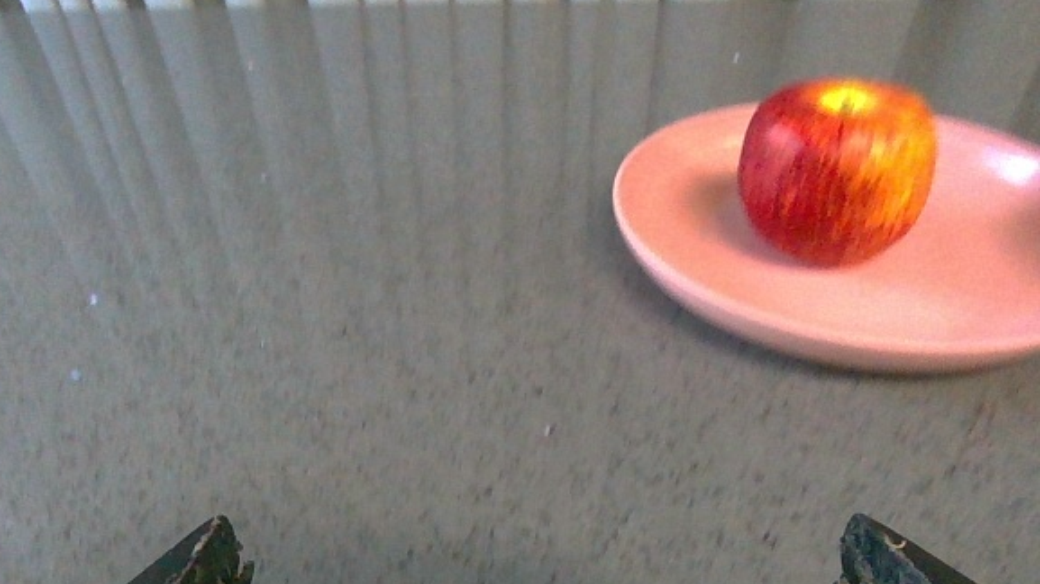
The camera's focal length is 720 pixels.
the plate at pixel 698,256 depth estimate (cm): 31.2
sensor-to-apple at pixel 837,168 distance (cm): 26.2
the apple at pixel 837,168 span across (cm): 7.0
